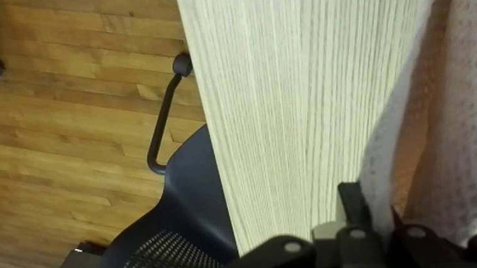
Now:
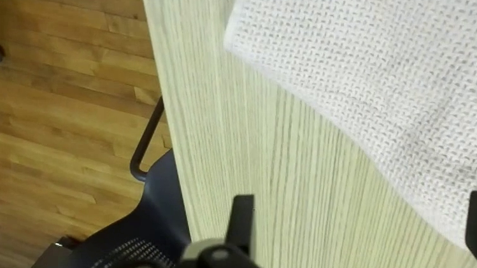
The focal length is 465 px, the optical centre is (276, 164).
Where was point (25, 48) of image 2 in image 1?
[23, 59]
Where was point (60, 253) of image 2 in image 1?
[85, 258]
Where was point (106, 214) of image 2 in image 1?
[122, 215]
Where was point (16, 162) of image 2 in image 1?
[26, 174]
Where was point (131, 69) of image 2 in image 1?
[132, 67]
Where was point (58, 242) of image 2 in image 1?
[77, 248]
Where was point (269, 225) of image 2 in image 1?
[307, 196]
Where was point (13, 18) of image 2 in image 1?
[9, 30]
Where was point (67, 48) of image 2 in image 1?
[65, 53]
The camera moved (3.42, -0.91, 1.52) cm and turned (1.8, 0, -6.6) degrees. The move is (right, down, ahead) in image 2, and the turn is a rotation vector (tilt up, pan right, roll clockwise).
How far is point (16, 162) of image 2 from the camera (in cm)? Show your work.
In image 1: (26, 174)
Lens distortion: small
Corrected for the turn = (26, 174) rotated by (-1.8, 0, 6.6) degrees = (26, 160)
Disparity in x = 26 − 16 = 10 px
Pixels from centre = 26 − 276 = -250 px
Depth = (focal length × move right − pixels from centre × move ahead) / disparity = (465 × 3.42 − (-250) × 1.52) / 10 = (1590.3 − (-380)) / 10 = 1970.3 / 10 = 197.0 cm
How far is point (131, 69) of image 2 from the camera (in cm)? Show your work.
In image 1: (132, 67)
Lens distortion: small
Corrected for the turn = (132, 67) rotated by (-1.8, 0, 6.6) degrees = (144, 66)
Disparity in x = 144 − 131 = 13 px
Pixels from centre = 144 − 276 = -132 px
Depth = (focal length × move right − pixels from centre × move ahead) / disparity = (465 × 3.42 − (-132) × 1.52) / 13 = (1590.3 − (-200.64)) / 13 = 1790.94 / 13 = 137.8 cm
